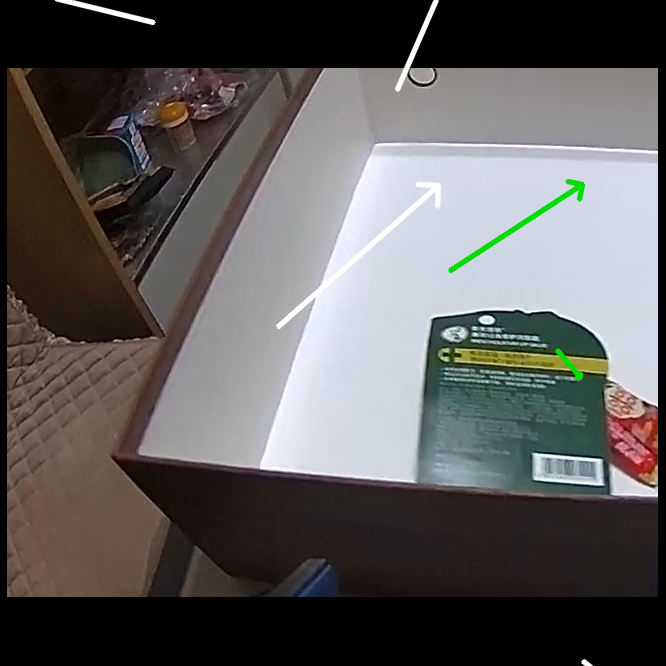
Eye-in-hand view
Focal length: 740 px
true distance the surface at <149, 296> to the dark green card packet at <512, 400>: 786 mm
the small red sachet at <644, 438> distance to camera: 327 mm
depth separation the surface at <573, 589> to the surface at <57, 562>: 500 mm
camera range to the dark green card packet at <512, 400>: 337 mm
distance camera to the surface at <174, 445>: 301 mm
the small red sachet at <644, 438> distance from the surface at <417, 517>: 150 mm
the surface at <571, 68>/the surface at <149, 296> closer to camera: the surface at <571, 68>
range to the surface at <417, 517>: 240 mm
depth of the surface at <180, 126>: 1137 mm
